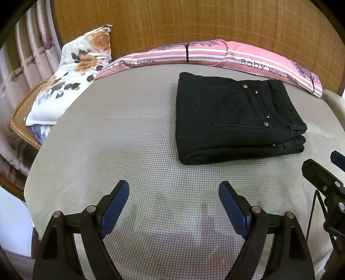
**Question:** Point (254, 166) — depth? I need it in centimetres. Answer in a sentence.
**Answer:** The z-distance from the camera to point (254, 166) is 18.1 centimetres.

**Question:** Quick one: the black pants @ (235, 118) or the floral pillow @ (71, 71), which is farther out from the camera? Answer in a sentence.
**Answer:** Out of the floral pillow @ (71, 71) and the black pants @ (235, 118), the one further from the camera is the floral pillow.

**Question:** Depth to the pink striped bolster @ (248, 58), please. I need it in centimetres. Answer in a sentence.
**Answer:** From the viewpoint of this photo, the pink striped bolster @ (248, 58) is 33.1 centimetres away.

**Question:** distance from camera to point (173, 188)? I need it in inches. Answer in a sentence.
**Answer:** The z-distance from the camera to point (173, 188) is 6.9 inches.

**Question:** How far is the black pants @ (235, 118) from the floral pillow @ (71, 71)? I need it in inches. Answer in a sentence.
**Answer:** Between the black pants @ (235, 118) and the floral pillow @ (71, 71), the distance is 31.1 inches.

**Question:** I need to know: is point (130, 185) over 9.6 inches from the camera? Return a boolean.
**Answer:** False

